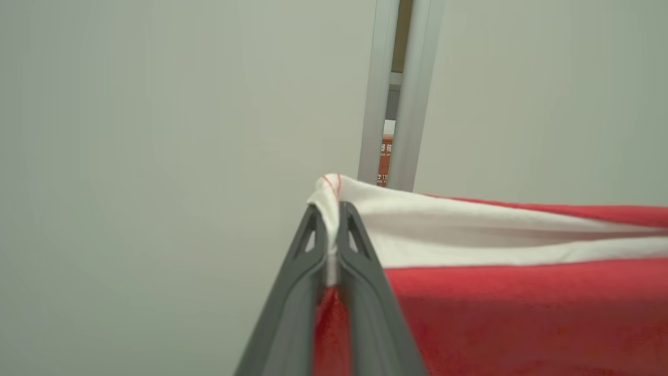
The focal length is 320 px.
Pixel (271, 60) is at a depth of 397 mm.
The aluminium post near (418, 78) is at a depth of 437 mm.
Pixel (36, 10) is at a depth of 334 mm.
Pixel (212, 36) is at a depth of 378 mm.
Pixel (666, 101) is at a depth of 519 mm.
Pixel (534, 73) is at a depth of 465 mm.
